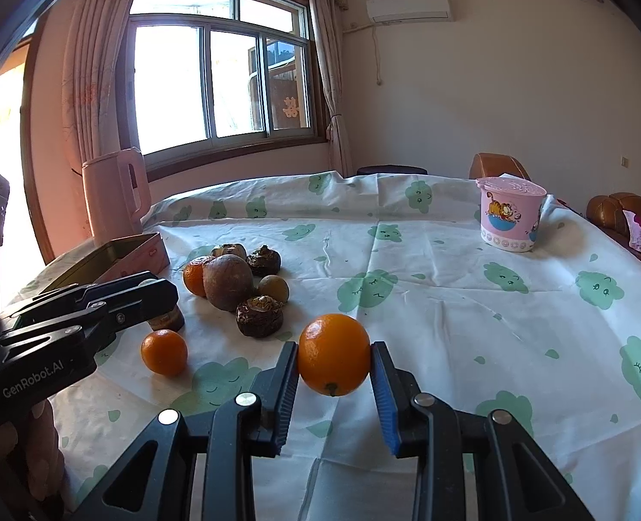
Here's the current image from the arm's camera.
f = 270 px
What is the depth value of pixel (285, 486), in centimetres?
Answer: 8.7
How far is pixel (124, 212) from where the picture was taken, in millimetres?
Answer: 470
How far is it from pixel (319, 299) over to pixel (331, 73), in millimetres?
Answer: 2405
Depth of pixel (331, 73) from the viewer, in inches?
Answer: 75.5
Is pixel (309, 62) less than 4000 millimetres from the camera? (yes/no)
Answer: yes
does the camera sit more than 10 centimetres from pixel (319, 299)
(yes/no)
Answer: yes
